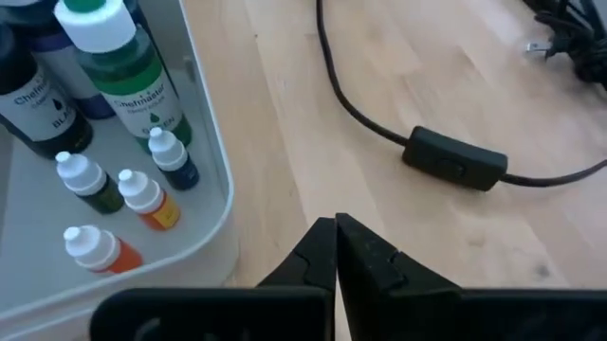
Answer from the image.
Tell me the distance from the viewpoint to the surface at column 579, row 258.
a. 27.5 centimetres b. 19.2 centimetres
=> b. 19.2 centimetres
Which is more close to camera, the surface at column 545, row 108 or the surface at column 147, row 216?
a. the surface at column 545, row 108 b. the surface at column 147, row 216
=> b. the surface at column 147, row 216
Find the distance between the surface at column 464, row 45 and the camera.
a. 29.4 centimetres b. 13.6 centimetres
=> a. 29.4 centimetres
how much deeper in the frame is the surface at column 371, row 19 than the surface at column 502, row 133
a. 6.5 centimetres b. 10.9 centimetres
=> a. 6.5 centimetres
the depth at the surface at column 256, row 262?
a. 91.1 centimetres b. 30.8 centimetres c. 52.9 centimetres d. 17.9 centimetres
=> d. 17.9 centimetres
